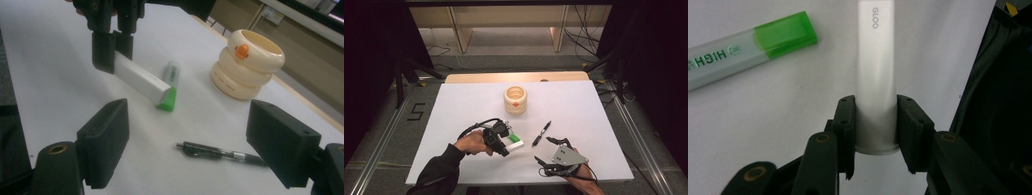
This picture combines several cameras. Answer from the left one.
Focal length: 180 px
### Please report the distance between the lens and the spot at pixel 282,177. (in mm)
75

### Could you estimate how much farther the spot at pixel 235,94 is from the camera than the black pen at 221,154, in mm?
103

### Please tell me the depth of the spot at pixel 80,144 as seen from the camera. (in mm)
65

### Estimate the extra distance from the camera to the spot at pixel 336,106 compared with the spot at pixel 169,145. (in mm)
1134

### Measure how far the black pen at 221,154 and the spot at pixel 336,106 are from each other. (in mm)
1651

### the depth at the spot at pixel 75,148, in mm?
63

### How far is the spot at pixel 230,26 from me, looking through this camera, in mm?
1776

